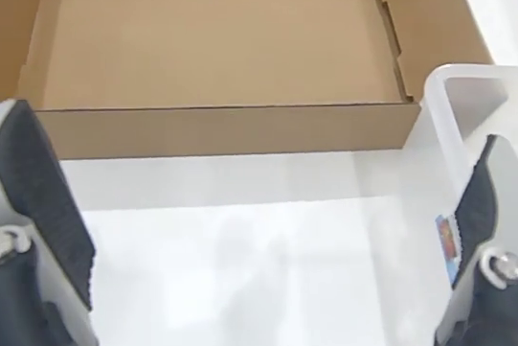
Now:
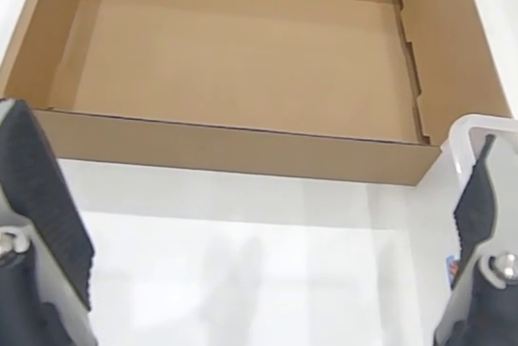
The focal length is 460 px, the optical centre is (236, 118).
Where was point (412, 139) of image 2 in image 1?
[394, 99]
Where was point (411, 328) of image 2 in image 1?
[409, 297]
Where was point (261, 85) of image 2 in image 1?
[235, 63]
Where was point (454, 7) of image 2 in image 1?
out of view
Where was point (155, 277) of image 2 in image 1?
[141, 270]
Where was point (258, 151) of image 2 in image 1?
[231, 130]
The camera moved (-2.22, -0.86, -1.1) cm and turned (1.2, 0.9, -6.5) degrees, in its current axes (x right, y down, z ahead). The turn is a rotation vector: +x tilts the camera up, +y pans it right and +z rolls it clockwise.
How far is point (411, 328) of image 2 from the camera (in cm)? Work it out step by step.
In image 1: (409, 297)
Lens distortion: small
Without the rotation = (409, 297) rotated by (-1.2, -0.9, 6.5) degrees = (380, 325)
Parallax in x = 380 - 411 = -31 px
Pixels from centre = 380 - 236 = 144 px
Depth = (focal length · move right - pixels from centre · move ahead) / parallax = (460 · (-2.22) - 144 · (-1.1)) / (-31) = (-1021.2 - (-158.4)) / (-31) = -862.8 / (-31) = 27.8 cm
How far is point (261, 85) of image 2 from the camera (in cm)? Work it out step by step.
In image 1: (235, 63)
Lens distortion: small
Without the rotation = (235, 63) rotated by (-1.2, -0.9, 6.5) degrees = (233, 73)
Parallax in x = 233 - 261 = -28 px
Pixels from centre = 233 - 236 = -3 px
Depth = (focal length · move right - pixels from centre · move ahead) / parallax = (460 · (-2.22) - (-3) · (-1.1)) / (-28) = (-1021.2 - 3.3) / (-28) = -1024.5 / (-28) = 36.6 cm
